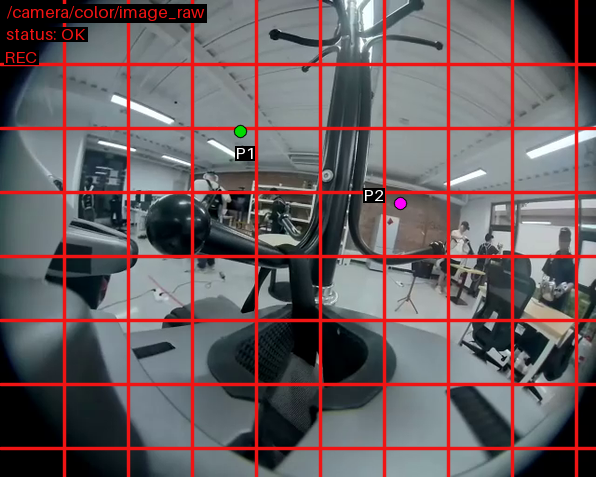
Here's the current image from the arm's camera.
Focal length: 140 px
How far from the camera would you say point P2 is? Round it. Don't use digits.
twelve feet
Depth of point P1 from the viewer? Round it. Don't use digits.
nine feet
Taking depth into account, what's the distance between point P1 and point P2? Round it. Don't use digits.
fifteen feet
